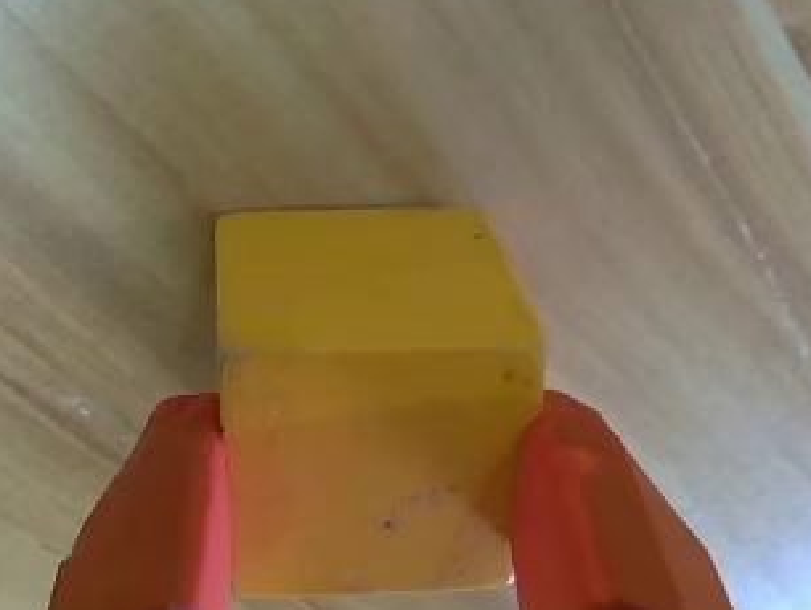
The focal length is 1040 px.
Query: What's the grasp width for the yellow cube at (367,412)?
Result: about 3.9 cm
Query: What's the distance from my viewpoint to the yellow cube at (367,412)?
Result: about 12.7 cm
